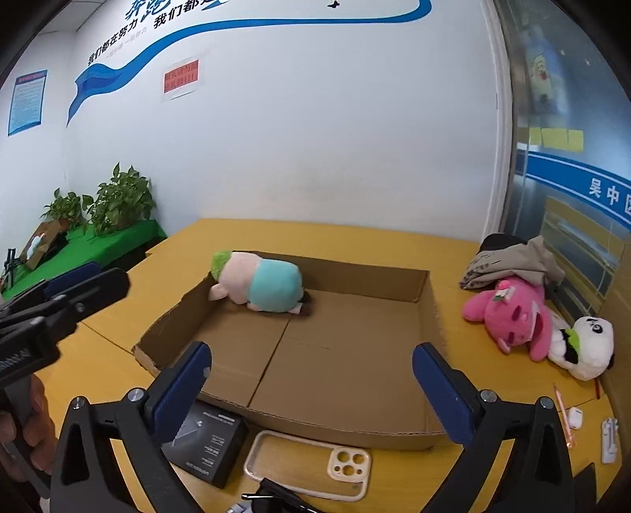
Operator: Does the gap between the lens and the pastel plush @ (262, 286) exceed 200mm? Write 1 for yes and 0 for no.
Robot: 1
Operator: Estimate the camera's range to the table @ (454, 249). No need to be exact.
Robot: 766mm
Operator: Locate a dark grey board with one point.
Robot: No dark grey board in view
